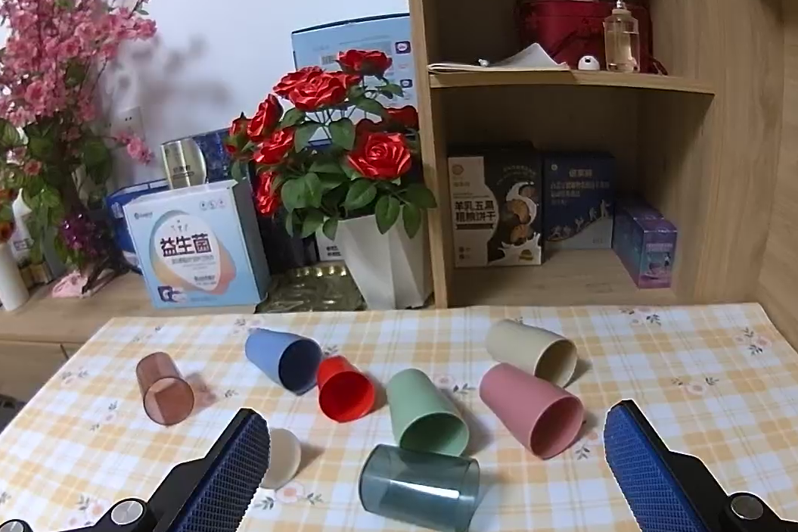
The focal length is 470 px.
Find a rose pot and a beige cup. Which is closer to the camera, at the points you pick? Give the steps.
Rose pot: pixel (387, 266), depth ~ 72.0 cm
Beige cup: pixel (543, 355), depth ~ 55.3 cm
Compare the depths: 55.3 < 72.0
Closer to the camera: beige cup
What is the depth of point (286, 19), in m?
0.86
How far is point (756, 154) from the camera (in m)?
0.56
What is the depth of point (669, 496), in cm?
7.6
